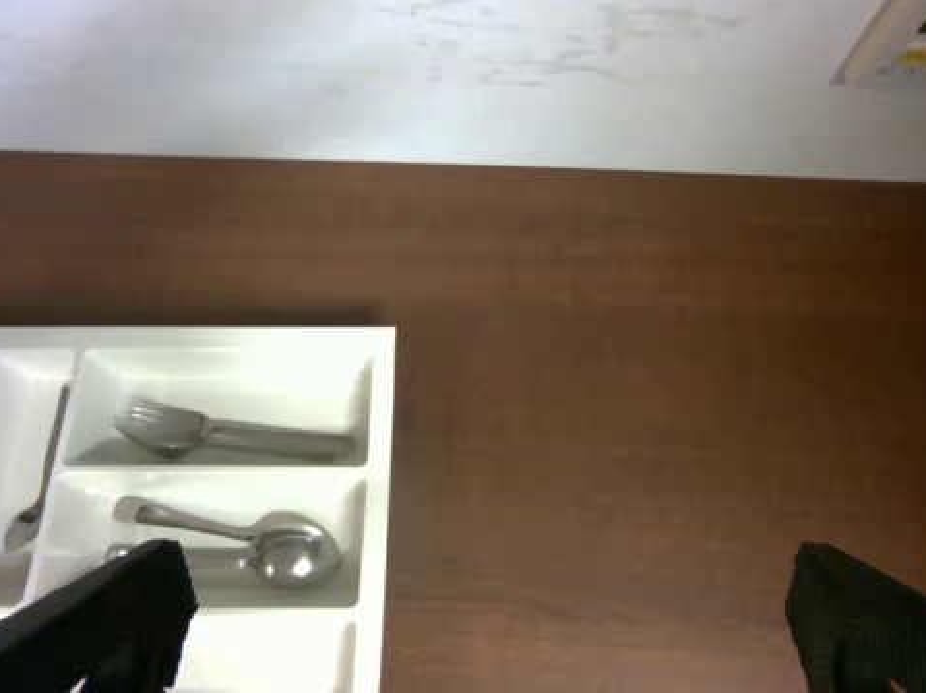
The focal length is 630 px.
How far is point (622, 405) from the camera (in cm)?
55.5
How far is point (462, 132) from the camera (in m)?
0.601
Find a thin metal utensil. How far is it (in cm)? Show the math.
Location: (171, 430)
Endpoints: (115, 420), (336, 460)
Size in the image = √((336 - 115)² + (460 - 420)²) = 225 px
True size ≈ 19.2 cm
Depth = focal length × true size / size in the image = 630 × 19.2 / 225 = 53.8 cm
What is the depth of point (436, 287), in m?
0.596
